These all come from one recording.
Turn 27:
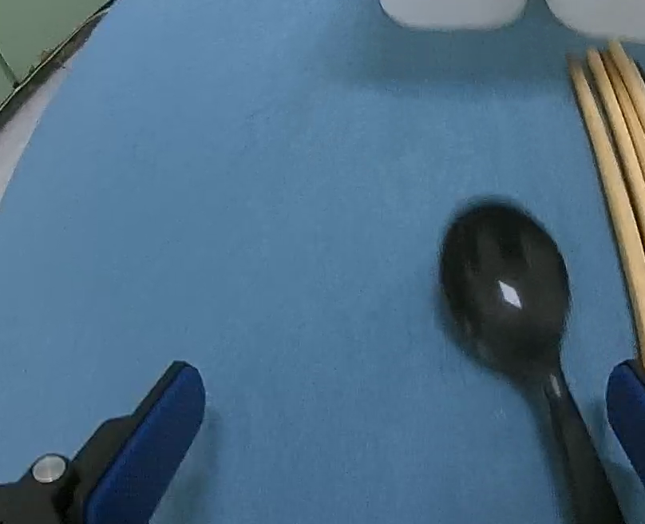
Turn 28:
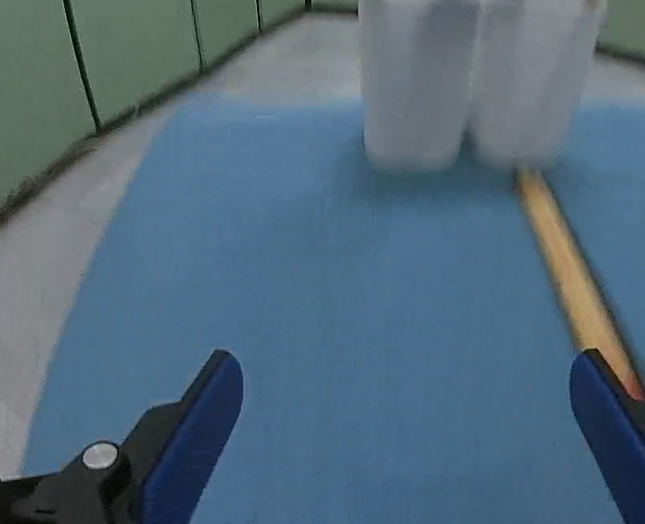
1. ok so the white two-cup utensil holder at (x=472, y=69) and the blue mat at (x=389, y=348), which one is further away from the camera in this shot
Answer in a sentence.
When the white two-cup utensil holder at (x=472, y=69) and the blue mat at (x=389, y=348) are compared by camera distance, the farther is the white two-cup utensil holder.
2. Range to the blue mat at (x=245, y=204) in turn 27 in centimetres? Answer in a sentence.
The picture puts the blue mat at (x=245, y=204) in turn 27 at a depth of 17 centimeters.
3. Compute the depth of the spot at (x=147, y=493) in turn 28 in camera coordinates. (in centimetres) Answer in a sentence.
The picture puts the spot at (x=147, y=493) in turn 28 at a depth of 7 centimeters.
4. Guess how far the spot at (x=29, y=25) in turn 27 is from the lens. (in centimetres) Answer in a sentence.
From the lens, the spot at (x=29, y=25) in turn 27 is about 99 centimeters away.
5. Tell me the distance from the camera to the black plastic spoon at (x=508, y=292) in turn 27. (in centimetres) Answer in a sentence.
The picture puts the black plastic spoon at (x=508, y=292) in turn 27 at a depth of 12 centimeters.
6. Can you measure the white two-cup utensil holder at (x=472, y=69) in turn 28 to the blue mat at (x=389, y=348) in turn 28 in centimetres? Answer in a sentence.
The actual distance between the white two-cup utensil holder at (x=472, y=69) in turn 28 and the blue mat at (x=389, y=348) in turn 28 is close to 16 centimeters.
